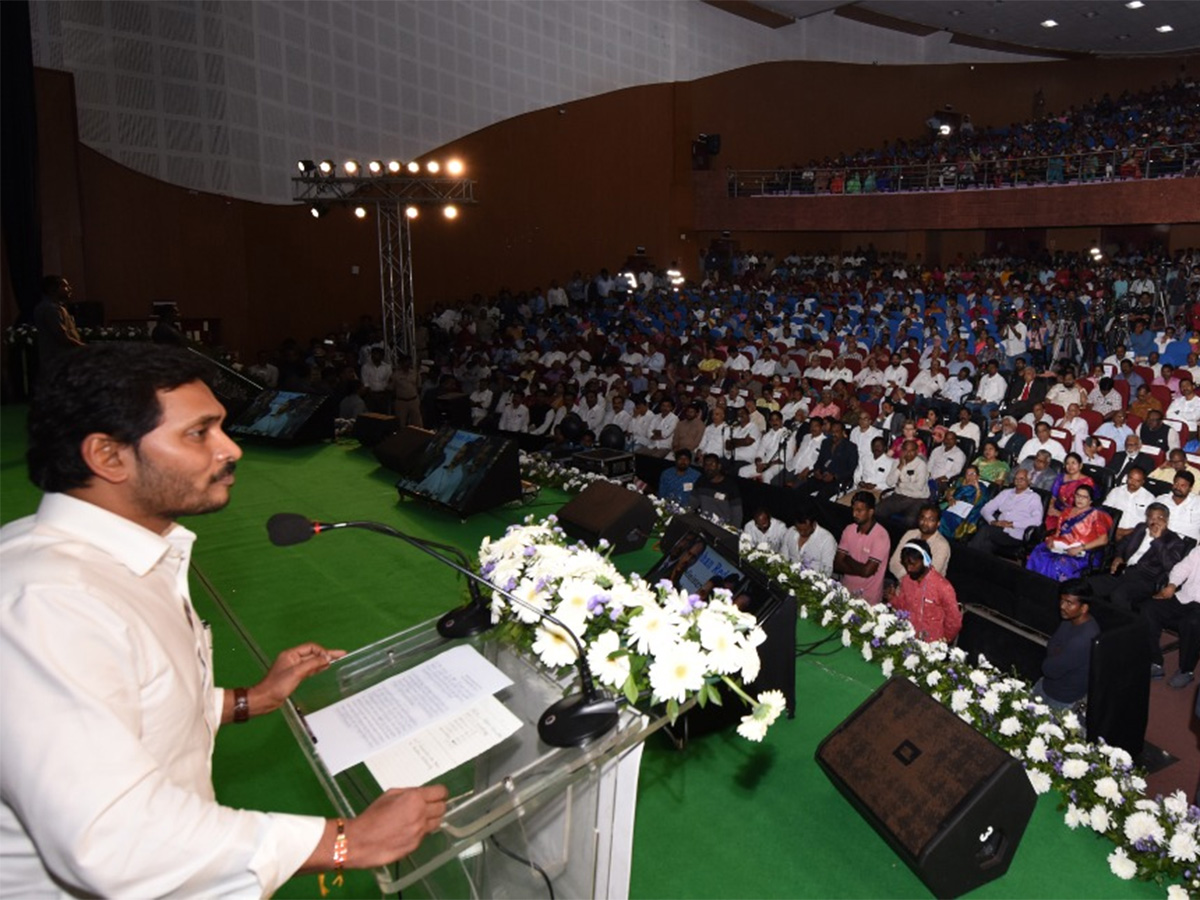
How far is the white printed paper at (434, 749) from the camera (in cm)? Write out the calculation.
Edge pixels: (376, 781), (512, 712)
Actual size ≈ 29.2 cm
Apparent size = sqrt((512 - 376)^2 + (781 - 712)^2) = 153 px
Focal length ≈ 860 px
Distance = focal length * actual size / apparent size = 860 * 29.2 / 153 = 164.1 cm
